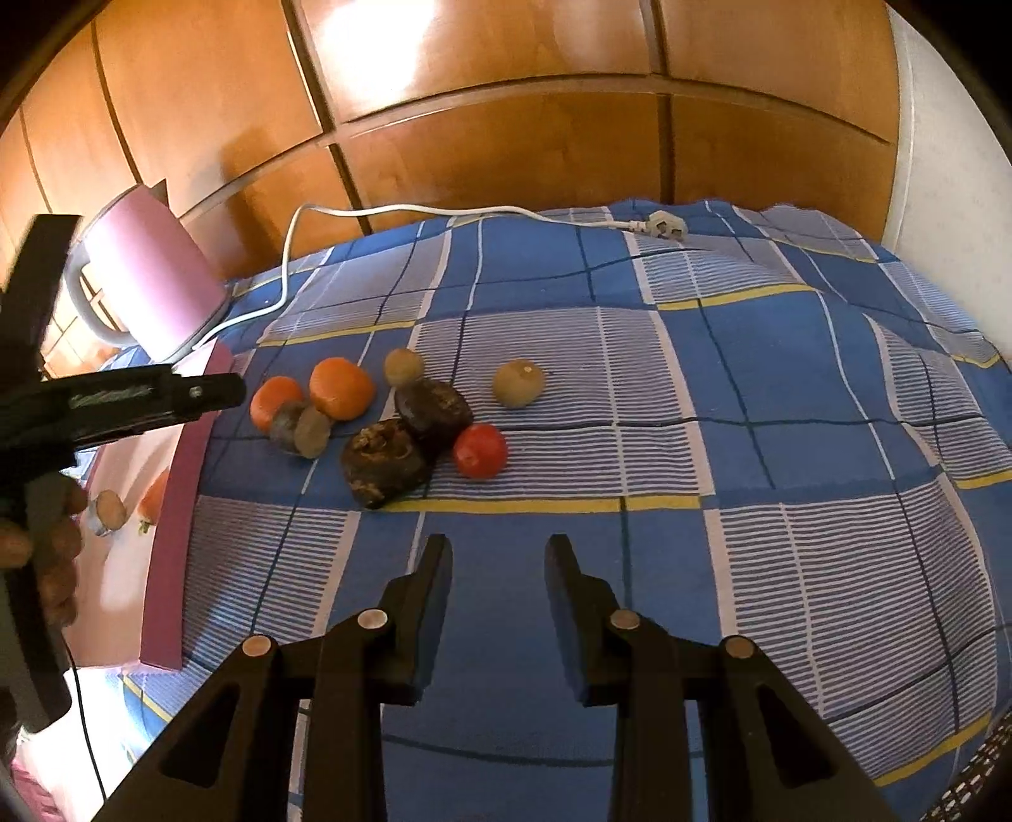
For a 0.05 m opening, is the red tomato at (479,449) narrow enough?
yes
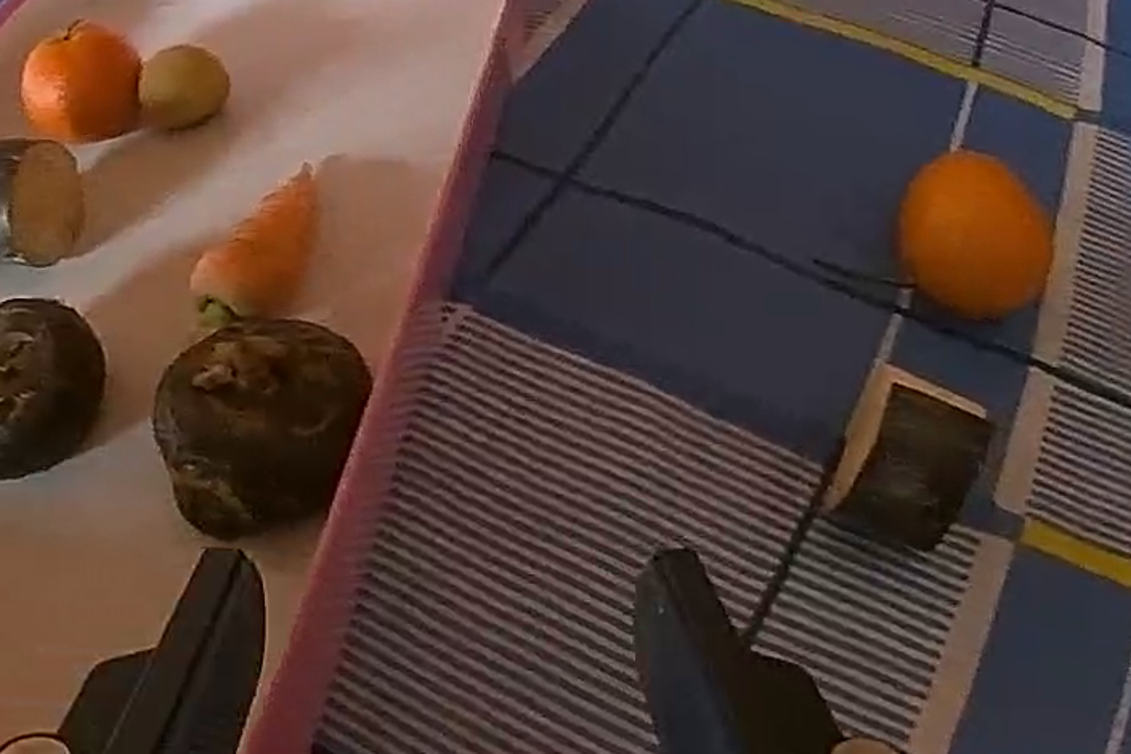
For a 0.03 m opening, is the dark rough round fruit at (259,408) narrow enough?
no
